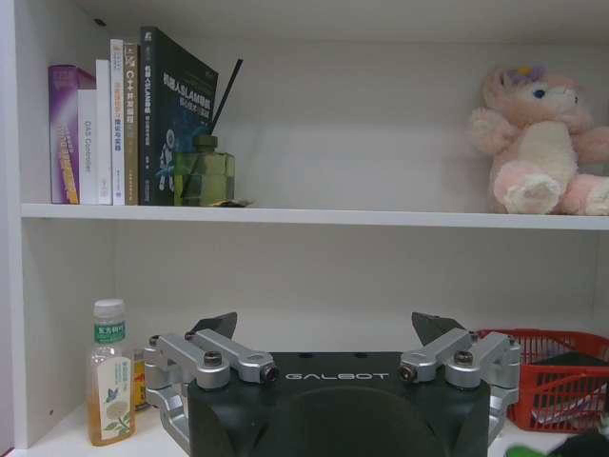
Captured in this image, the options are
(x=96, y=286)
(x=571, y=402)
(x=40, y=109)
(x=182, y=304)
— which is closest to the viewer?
(x=40, y=109)

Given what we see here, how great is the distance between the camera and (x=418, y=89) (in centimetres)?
72.2

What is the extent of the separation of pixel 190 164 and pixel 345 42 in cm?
38.2

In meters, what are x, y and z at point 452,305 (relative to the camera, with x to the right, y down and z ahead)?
(0.295, 0.143, 0.751)

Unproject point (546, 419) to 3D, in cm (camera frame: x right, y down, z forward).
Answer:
(38.2, 29.4, 58.9)

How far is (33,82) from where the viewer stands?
522mm

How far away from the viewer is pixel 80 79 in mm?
557

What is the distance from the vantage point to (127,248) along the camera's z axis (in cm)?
75.0

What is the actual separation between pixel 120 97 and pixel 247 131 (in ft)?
0.81

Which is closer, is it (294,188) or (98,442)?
(98,442)

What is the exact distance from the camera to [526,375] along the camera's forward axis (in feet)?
1.88

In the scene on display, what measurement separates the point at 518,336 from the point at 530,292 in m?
0.09

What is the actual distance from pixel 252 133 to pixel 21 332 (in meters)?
0.49

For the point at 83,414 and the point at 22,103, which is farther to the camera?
the point at 83,414

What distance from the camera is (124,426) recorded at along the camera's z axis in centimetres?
55.2

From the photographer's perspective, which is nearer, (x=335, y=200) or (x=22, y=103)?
(x=22, y=103)

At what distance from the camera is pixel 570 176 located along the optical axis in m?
0.58

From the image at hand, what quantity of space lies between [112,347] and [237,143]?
419mm

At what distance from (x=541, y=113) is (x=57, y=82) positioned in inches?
30.06

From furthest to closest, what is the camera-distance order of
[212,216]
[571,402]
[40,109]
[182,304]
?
1. [182,304]
2. [571,402]
3. [40,109]
4. [212,216]

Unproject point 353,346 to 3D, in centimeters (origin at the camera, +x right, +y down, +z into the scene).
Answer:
(9.6, 22.6, 75.6)

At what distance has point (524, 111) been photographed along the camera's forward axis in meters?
0.63

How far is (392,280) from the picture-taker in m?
0.75
